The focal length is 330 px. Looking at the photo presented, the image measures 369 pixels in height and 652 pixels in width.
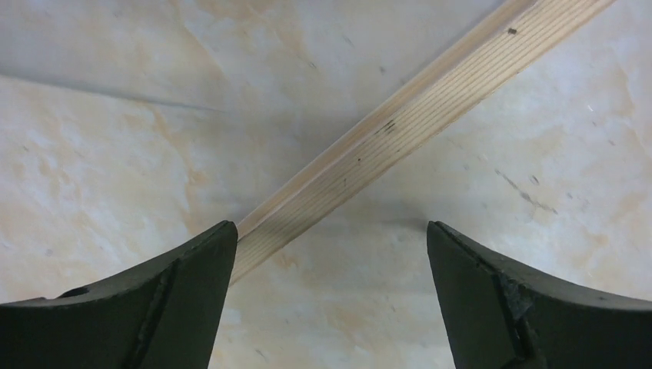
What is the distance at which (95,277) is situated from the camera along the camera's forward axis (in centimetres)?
20.3

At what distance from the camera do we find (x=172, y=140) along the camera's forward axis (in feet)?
0.526

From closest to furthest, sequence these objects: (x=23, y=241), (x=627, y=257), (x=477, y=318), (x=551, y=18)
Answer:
(x=477, y=318)
(x=551, y=18)
(x=627, y=257)
(x=23, y=241)

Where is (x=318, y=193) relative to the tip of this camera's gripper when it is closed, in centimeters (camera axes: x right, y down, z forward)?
(-0.6, -1.5, 0.8)

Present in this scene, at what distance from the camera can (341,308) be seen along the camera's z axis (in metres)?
0.178

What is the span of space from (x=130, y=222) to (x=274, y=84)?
0.116m

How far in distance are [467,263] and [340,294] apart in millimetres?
87

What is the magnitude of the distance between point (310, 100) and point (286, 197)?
0.048 m

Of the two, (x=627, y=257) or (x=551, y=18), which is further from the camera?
(x=627, y=257)

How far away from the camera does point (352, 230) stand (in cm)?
16.0

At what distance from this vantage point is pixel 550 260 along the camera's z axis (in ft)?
0.488

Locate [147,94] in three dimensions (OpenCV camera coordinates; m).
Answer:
(-0.086, -0.042, 0.154)

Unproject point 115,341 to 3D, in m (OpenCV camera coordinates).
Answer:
(-0.044, 0.032, 0.067)

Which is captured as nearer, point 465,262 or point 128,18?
point 465,262

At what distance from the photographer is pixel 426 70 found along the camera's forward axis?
130 millimetres

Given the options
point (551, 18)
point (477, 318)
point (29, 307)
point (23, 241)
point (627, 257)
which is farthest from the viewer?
point (23, 241)

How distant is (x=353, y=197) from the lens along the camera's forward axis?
0.507ft

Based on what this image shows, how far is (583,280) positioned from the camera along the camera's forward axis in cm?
14.9

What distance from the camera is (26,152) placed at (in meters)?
0.178

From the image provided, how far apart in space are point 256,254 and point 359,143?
0.081 meters

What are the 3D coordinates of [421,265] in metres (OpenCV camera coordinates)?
(0.044, 0.039, 0.161)

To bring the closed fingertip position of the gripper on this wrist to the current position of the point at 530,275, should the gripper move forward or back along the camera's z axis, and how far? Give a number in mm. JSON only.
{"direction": "back", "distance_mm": 63}

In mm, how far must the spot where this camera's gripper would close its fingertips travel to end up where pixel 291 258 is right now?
37

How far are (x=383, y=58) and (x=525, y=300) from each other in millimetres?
98

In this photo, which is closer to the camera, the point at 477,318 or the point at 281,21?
the point at 477,318

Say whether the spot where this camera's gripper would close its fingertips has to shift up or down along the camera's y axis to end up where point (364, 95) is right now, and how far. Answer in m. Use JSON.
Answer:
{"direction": "up", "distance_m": 0.056}

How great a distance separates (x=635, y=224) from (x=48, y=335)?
0.191m
